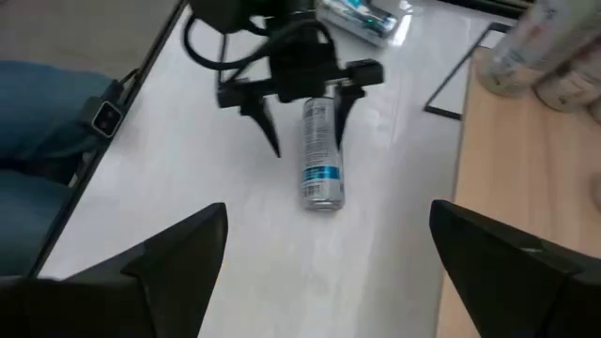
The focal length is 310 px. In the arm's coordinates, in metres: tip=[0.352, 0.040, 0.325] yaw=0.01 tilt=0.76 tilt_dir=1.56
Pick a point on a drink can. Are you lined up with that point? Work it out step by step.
Drink can: at (568, 89)
Going straight down, the gripper lands at: (299, 277)
Offset right in the image ≈ 0.264 m
Offset up in the image ≈ 0.165 m
Image right, in the arm's axes = (cos(yaw), sin(yaw)) = (cos(0.01), sin(0.01)) = (1.000, 0.010)
Image up, in the arm's axes = (-sin(yaw), cos(yaw)) = (-0.010, 1.000)
Move = offset right · image right + offset up · image up = 0.264 · (1.000, 0.010) + 0.165 · (-0.010, 1.000) = (0.262, 0.168) m
New position = tip + move = (0.352, 0.040) + (0.262, 0.168) = (0.614, 0.208) m
Length of the move = √(0.262² + 0.168²) = 0.311 m
Lined up (within 0.02 m)? 0.311 ≥ 0.02, so no
